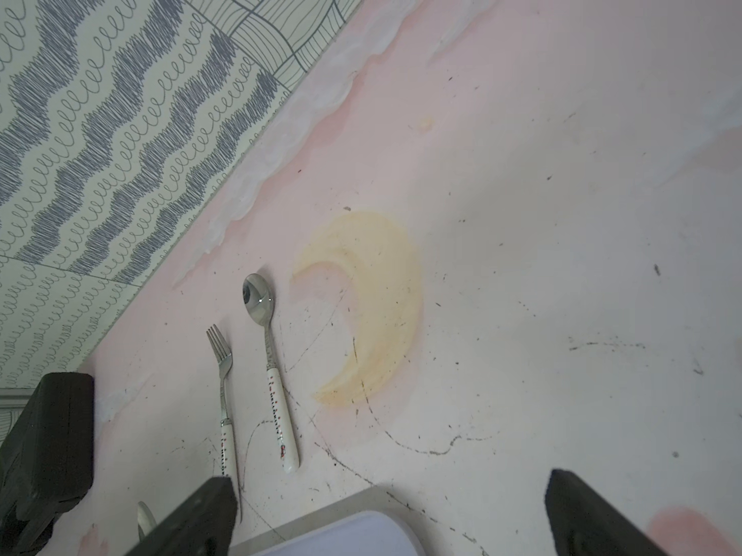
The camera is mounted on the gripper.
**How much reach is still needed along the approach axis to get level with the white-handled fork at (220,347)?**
24.7 cm.

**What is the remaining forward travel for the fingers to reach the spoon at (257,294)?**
About 23.3 cm.

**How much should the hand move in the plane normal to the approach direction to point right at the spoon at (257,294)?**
In the gripper frame, pointing the fingers straight at the spoon at (257,294) calls for a shift of 12.7 cm left and 5.7 cm down.

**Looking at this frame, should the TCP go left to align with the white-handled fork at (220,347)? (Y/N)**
Y

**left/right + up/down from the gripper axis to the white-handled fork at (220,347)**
Move the gripper 18.4 cm left and 12.4 cm down.

